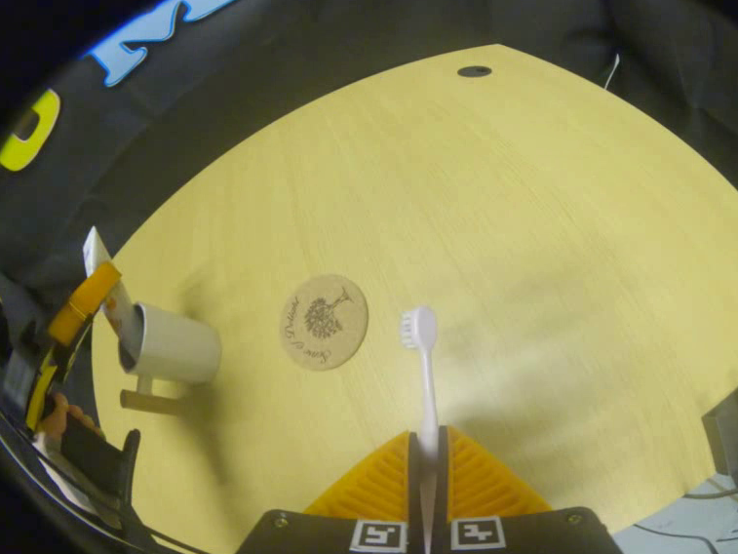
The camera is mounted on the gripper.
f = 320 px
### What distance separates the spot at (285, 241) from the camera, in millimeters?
I'd estimate 385 millimeters.

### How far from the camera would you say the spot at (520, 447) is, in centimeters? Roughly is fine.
The spot at (520, 447) sits about 18 centimeters away.

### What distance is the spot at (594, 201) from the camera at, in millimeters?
Roughly 242 millimeters from the viewpoint.

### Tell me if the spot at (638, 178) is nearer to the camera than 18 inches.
yes

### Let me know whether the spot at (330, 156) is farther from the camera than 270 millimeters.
yes

